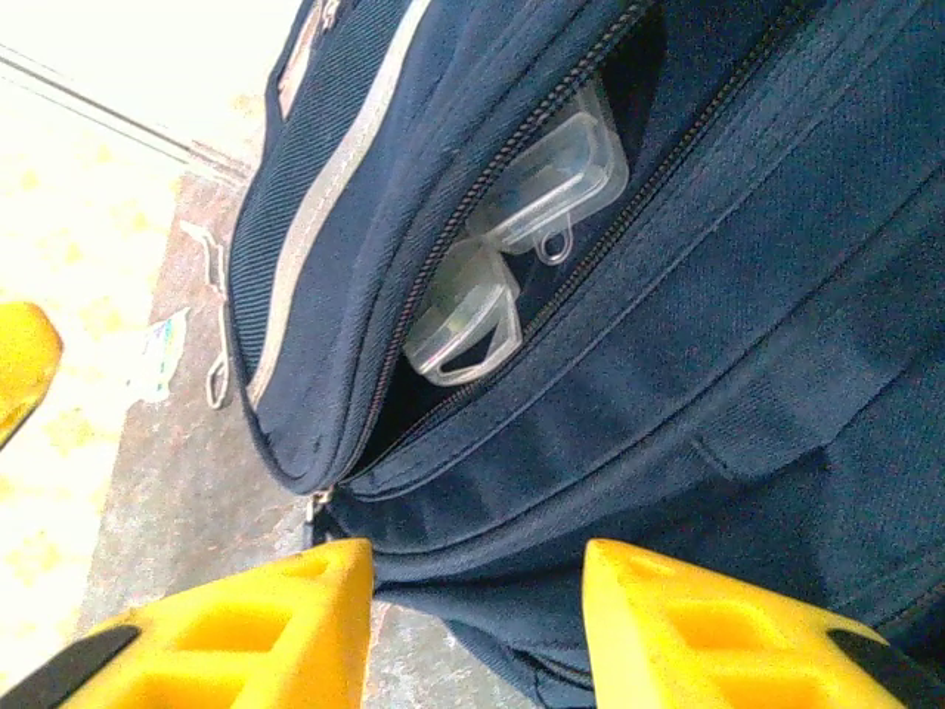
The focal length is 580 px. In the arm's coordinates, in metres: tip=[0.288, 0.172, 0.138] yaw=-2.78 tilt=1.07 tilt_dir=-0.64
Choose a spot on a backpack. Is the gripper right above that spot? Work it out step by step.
Backpack: at (716, 390)
Where the gripper would land: (762, 571)
Gap right in the image ≈ 0.027 m, ignoring height (the point only appears left of the landing spot because of the viewpoint)
Gap up in the image ≈ 0.032 m
Image right, in the arm's axes = (cos(yaw), sin(yaw)) = (cos(-2.78), sin(-2.78)) = (-0.935, -0.354)
Image up, in the arm's axes = (-sin(yaw), cos(yaw)) = (0.354, -0.935)
Move = gap right * image right + gap up * image up = 0.027 * (-0.935, -0.354) + 0.032 * (0.354, -0.935) = (-0.014, -0.039) m
Goal = tip + move = (0.288, 0.172) + (-0.014, -0.039) = (0.274, 0.133) m
Length of the move = sqrt((-0.014)^2 + (-0.039)^2) = 0.041 m
Lined up (within 0.02 m)? 0.041 >= 0.02, so no
